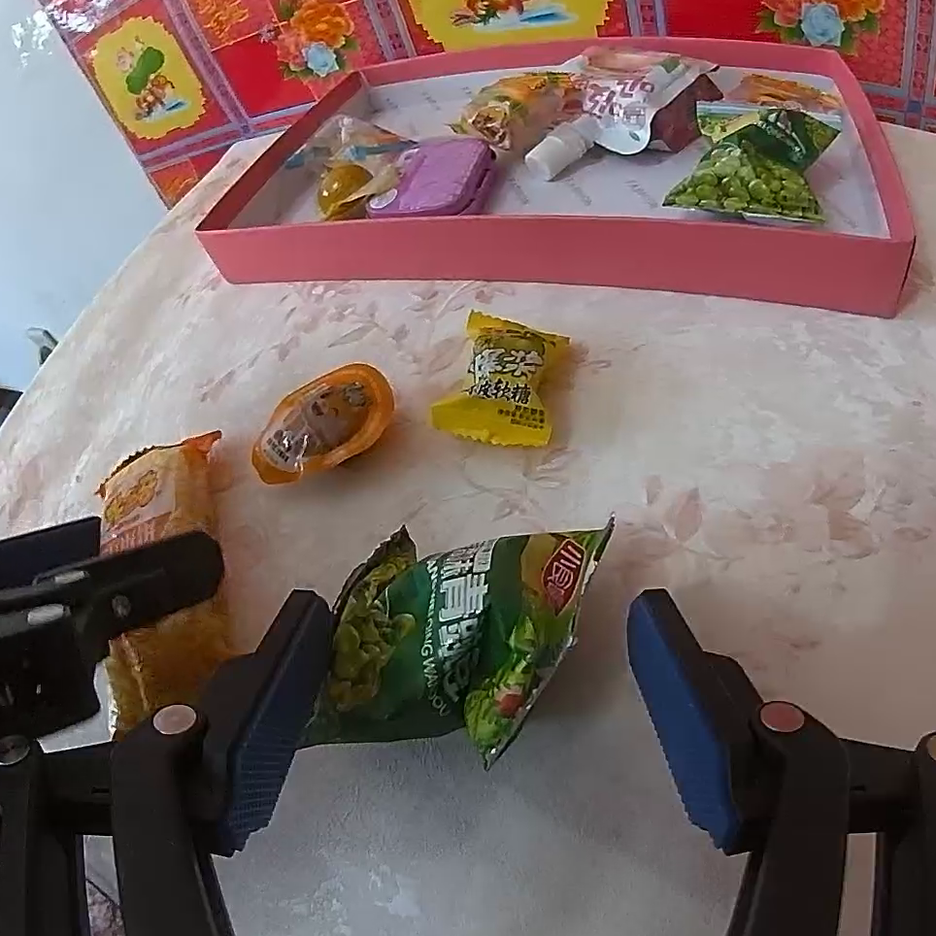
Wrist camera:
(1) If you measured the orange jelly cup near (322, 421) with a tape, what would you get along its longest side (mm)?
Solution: 48 mm.
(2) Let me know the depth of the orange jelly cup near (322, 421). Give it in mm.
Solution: Around 168 mm.
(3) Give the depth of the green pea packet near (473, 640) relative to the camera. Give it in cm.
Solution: It's 10.7 cm away.
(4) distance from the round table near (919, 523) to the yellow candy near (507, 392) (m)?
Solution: ~0.117 m
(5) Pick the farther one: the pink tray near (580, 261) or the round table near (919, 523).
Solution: the pink tray
